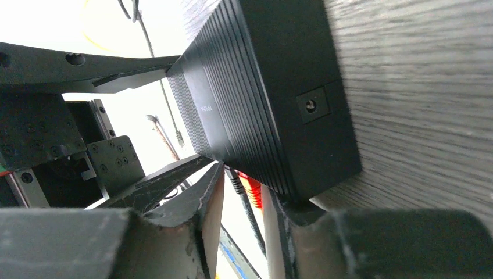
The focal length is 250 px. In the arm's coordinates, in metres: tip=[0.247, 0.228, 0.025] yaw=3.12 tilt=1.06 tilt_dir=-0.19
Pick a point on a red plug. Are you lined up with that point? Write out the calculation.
Red plug: pixel (251, 189)
Spot straight below the gripper: (265, 159)
Error right in the picture ≈ 0.009 m (measured in the arm's xy plane; from this camera angle, the point appears left of the landing spot)
Error up in the picture ≈ -0.010 m
Picture right, in the arm's axes = (cos(yaw), sin(yaw)) = (cos(3.12), sin(3.12)) = (-1.000, 0.022)
Picture up, in the arm's axes = (-sin(yaw), cos(yaw)) = (-0.022, -1.000)
Move = error right × picture right + error up × picture up = 0.009 × (-1.000, 0.022) + (-0.010) × (-0.022, -1.000) = (-0.009, 0.010) m
Goal = tip + move = (0.247, 0.228) + (-0.009, 0.010) = (0.238, 0.238) m
Length of the move = √((-0.009)² + 0.010²) = 0.013 m
Lined up (within 0.02 m)? 0.013 < 0.02, so yes
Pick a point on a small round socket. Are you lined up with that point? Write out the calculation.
Small round socket: pixel (311, 106)
Spot straight below the gripper: (265, 159)
Error right in the picture ≈ 0.042 m
Error up in the picture ≈ 0.069 m
Picture right, in the arm's axes = (cos(yaw), sin(yaw)) = (cos(3.12), sin(3.12)) = (-1.000, 0.022)
Picture up, in the arm's axes = (-sin(yaw), cos(yaw)) = (-0.022, -1.000)
Move = error right × picture right + error up × picture up = 0.042 × (-1.000, 0.022) + 0.069 × (-0.022, -1.000) = (-0.044, -0.068) m
Goal = tip + move = (0.247, 0.228) + (-0.044, -0.068) = (0.203, 0.160) m
Length of the move = √((-0.044)² + (-0.068)²) = 0.081 m
Lined up (within 0.02 m)? 0.081 ≥ 0.02, so no
